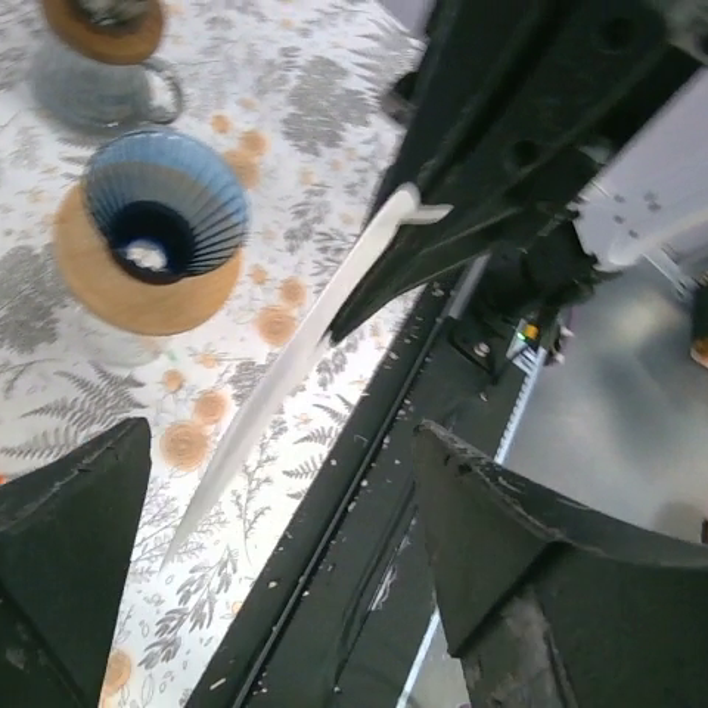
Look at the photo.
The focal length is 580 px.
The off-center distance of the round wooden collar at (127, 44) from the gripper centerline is 127 millimeters left.
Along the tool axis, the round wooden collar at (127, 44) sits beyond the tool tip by 406 millimeters.
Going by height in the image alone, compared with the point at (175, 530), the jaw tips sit higher.
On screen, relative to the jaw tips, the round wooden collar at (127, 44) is higher.
